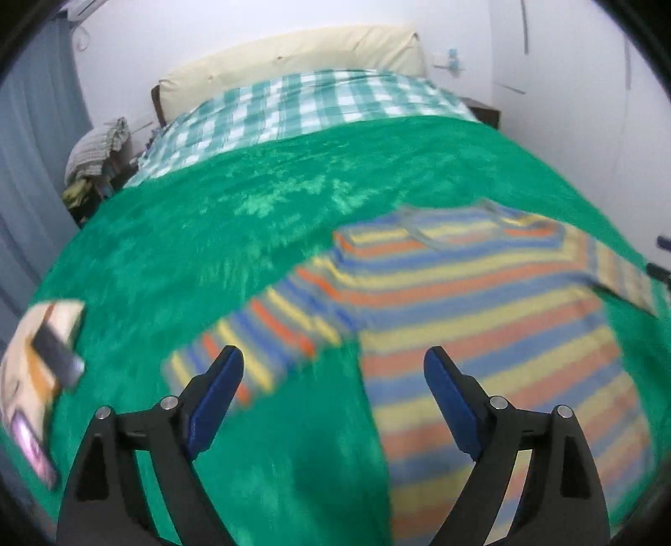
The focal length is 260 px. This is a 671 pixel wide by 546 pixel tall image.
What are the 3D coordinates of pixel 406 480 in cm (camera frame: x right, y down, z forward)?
(6.6, 17.6, 17.1)

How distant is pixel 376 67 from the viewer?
1.100m

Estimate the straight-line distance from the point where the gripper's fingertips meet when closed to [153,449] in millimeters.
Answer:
98

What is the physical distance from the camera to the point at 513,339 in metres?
0.241

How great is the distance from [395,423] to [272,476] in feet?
0.418

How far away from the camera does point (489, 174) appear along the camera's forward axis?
48.1 centimetres

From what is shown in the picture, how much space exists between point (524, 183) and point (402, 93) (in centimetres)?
90.3

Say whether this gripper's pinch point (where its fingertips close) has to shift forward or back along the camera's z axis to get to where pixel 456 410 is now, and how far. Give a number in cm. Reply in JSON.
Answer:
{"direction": "back", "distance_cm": 5.6}

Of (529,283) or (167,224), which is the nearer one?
(529,283)

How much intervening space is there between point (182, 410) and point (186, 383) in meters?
0.242

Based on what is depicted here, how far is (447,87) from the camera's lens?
1331mm

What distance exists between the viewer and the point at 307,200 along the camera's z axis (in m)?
0.476

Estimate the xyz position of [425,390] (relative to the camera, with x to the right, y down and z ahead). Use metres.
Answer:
(0.092, 0.109, 0.227)

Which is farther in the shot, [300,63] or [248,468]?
[300,63]

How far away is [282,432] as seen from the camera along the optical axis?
0.220 meters

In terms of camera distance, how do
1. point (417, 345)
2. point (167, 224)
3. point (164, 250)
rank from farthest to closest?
point (167, 224), point (164, 250), point (417, 345)

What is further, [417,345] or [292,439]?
[417,345]

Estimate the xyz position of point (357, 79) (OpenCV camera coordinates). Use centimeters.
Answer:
(13.3, -102.5, 104.4)

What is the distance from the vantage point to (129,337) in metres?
0.309

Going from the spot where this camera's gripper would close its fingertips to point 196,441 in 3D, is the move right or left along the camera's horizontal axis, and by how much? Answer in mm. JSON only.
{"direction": "left", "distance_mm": 40}

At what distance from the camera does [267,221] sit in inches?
17.53

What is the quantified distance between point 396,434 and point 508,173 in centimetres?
60.5

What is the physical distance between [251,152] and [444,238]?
2.282 ft

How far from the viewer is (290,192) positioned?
1.668 feet

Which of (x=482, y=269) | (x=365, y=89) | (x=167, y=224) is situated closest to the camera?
(x=482, y=269)

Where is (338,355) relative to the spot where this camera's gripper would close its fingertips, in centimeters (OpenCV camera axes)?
(0.8, 4.6, 13.7)

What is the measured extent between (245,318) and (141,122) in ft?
6.803
